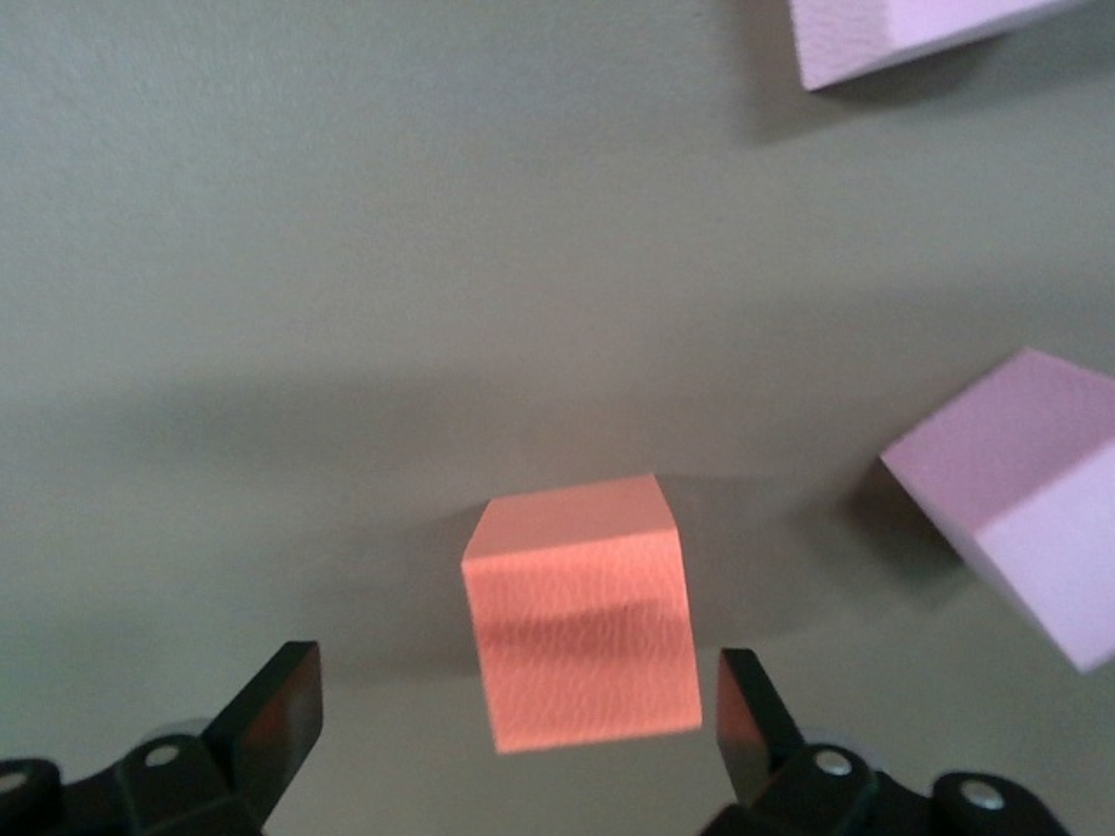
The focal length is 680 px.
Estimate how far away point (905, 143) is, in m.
0.202
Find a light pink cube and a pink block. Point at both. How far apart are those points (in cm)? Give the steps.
Light pink cube: at (849, 39), depth ≈ 16.6 cm
Pink block: at (575, 575), depth ≈ 17.6 cm
Difference in the image plane ≈ 15.1 cm
Depth difference = 17.6 - 16.6 = 1.0 cm
Straight-line distance = √(difference in the image plane² + depth difference²) = √(15.1² + 1.0²) = 15.1 cm
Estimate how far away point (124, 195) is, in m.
0.208
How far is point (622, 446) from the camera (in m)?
0.233
